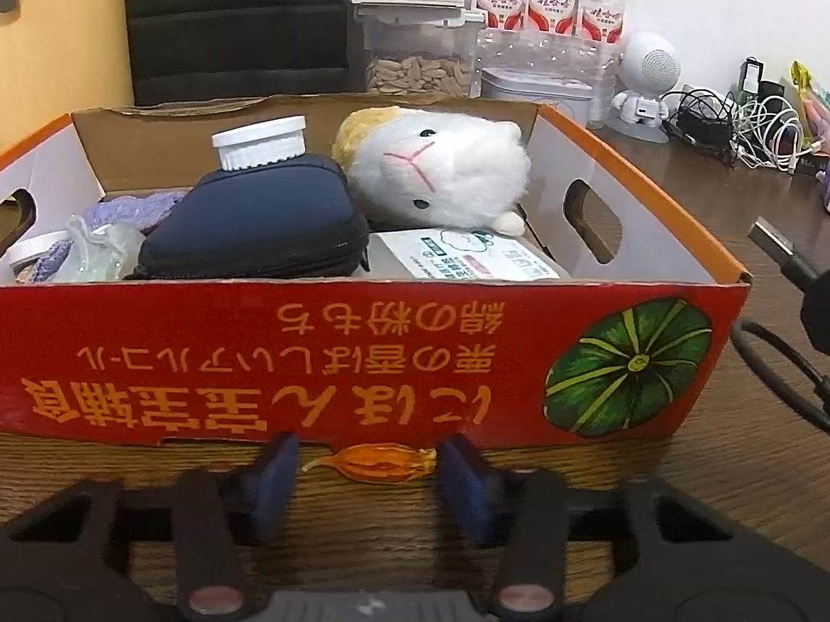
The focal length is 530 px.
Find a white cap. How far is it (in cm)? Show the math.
Pixel: (275, 140)
Opposite edges: (218, 153), (302, 134)
Size in the image = √((302 − 218)² + (153 − 134)²) = 86 px
Physical size ≈ 3.7 cm
Distance from the camera = focal length × physical size / size in the image = 530 × 3.7 / 86 = 22.8 cm
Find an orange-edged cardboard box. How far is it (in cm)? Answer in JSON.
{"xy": [610, 351], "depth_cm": 14.8}
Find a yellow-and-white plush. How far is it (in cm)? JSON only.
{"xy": [413, 166], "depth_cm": 18.9}
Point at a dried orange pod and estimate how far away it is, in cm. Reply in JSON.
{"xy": [377, 463], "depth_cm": 15.9}
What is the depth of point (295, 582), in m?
0.134
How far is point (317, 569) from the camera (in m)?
0.138
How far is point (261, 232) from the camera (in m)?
0.147
